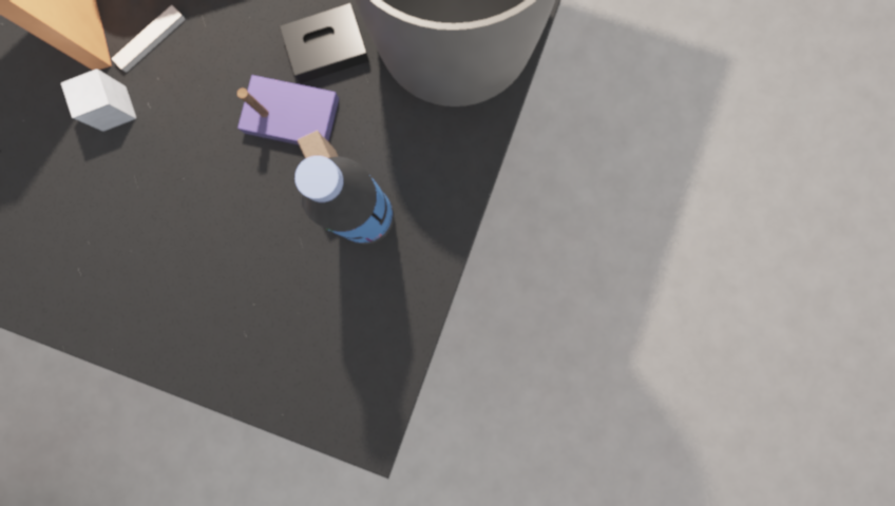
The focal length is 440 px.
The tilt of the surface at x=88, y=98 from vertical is 90°.
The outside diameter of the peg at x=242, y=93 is 1.0 cm.
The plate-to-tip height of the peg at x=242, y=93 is 4.8 cm.
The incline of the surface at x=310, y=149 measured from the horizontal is 0°.
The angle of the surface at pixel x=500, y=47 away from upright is 1°.
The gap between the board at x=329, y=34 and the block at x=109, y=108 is 18.4 cm.
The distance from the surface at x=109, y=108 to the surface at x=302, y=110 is 19.5 cm.
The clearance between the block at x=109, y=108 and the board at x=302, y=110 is 12.2 cm.
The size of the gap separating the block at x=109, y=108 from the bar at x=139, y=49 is 1.7 cm.
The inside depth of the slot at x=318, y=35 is 0.7 cm.
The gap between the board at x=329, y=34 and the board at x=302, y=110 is 0.7 cm.
